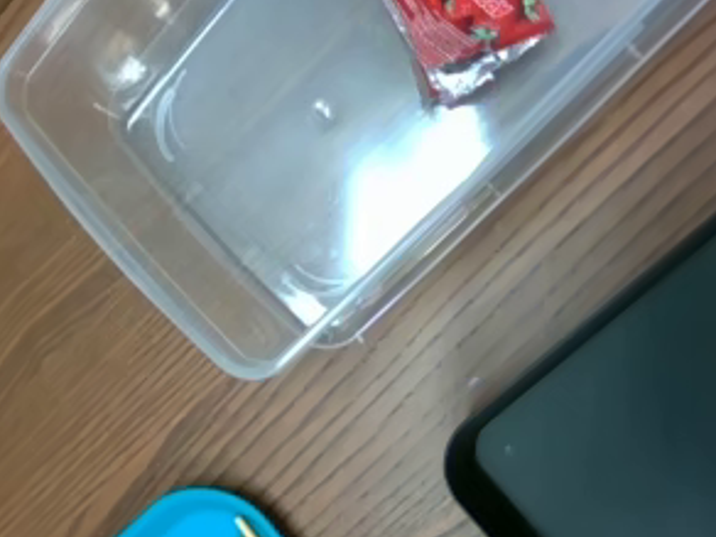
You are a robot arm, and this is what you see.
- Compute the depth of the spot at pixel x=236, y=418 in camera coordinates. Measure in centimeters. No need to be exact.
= 42
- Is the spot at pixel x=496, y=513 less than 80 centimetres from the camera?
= yes
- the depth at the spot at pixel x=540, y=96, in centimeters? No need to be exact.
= 39
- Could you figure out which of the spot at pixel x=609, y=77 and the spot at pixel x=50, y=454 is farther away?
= spot at pixel x=50, y=454
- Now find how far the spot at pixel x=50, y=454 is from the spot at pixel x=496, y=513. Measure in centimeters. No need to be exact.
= 25
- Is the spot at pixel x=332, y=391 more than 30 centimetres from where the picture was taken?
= yes
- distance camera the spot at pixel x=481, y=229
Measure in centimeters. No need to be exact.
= 40
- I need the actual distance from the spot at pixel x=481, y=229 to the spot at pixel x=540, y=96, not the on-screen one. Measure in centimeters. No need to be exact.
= 7
